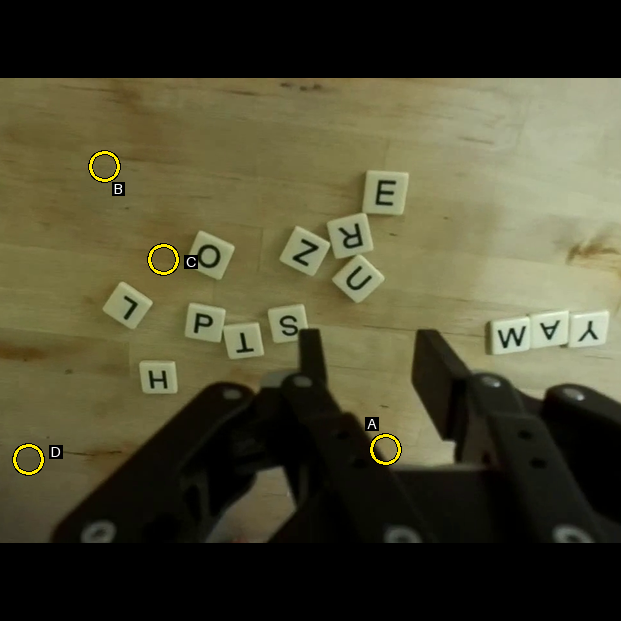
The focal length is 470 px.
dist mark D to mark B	7.1 in
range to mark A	10.9 in
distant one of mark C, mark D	mark D
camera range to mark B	8.2 in
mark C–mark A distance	6.5 in
